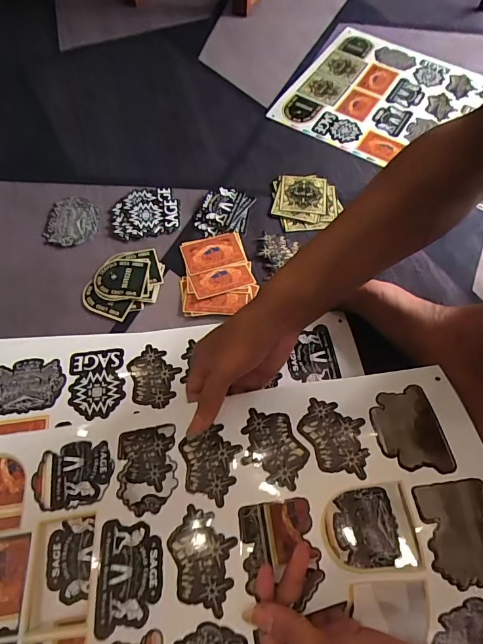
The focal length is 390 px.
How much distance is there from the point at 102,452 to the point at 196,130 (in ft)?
1.66

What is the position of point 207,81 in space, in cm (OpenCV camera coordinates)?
(-5.9, -41.9, 68.8)

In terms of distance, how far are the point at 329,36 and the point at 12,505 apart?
90.5 cm

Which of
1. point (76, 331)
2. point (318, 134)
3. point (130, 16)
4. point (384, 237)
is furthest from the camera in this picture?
point (130, 16)

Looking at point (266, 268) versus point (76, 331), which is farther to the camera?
point (266, 268)

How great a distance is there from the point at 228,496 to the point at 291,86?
2.120ft

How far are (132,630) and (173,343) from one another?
256 mm

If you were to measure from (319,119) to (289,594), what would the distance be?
655mm

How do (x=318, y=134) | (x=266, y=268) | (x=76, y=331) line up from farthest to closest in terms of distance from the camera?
1. (x=318, y=134)
2. (x=266, y=268)
3. (x=76, y=331)

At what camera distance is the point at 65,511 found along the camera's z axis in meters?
0.34

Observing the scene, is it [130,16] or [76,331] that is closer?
[76,331]

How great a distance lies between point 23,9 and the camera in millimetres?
682

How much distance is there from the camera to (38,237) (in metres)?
0.54

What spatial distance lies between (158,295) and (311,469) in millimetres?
289

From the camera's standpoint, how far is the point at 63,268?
509 mm

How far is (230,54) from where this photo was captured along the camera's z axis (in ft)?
2.39

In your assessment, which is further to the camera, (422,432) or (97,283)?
(97,283)

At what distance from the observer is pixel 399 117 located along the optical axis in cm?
65.0

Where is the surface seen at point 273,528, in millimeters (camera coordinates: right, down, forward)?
(30, 192, 353)

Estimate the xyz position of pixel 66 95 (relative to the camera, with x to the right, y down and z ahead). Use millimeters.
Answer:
(-297, -384, 672)

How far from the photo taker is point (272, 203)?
1.874 feet

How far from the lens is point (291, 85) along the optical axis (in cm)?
66.4

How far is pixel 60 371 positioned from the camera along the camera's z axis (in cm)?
41.3
